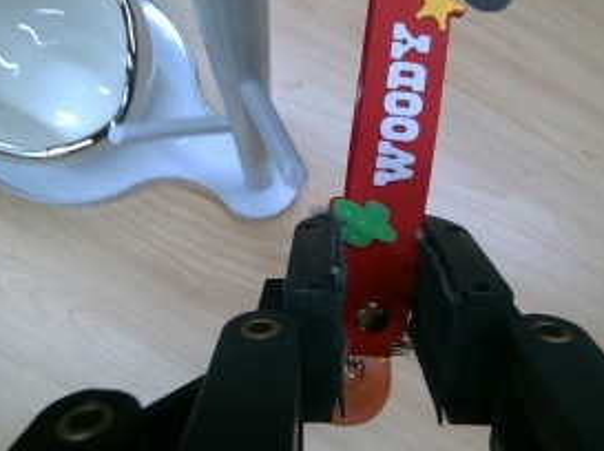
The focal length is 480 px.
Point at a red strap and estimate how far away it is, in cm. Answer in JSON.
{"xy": [381, 208], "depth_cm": 9.3}
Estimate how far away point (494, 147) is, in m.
0.37
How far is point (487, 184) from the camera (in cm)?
36.9
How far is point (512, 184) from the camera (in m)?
0.37
